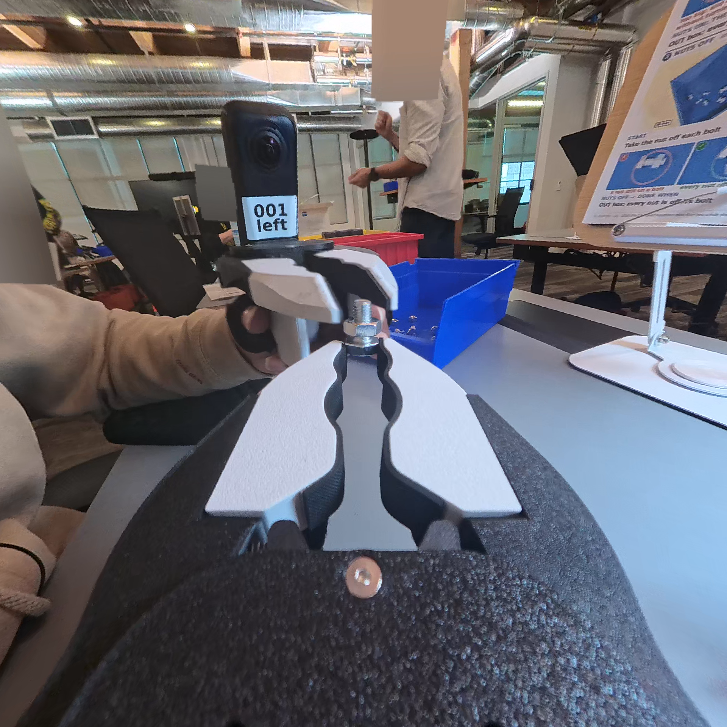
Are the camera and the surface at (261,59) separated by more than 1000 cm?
no
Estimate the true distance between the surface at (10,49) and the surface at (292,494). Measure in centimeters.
656
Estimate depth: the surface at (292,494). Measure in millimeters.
66
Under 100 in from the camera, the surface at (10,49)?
no
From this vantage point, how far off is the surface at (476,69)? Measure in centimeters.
387
